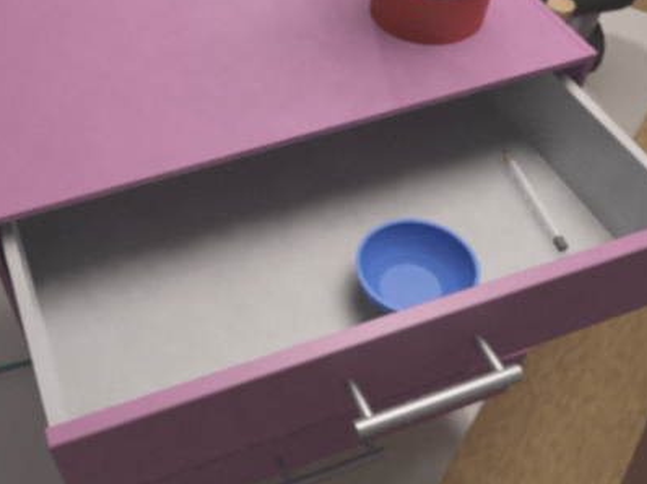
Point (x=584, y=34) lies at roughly 115.6 centimeters from the camera.
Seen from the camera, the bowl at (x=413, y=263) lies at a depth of 57.4 centimeters.
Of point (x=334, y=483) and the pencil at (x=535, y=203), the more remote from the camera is point (x=334, y=483).
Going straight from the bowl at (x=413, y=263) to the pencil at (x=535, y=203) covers 11.4 centimeters.
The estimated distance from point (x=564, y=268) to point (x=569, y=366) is 136.7 centimeters.
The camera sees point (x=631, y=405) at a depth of 171.6 centimeters.
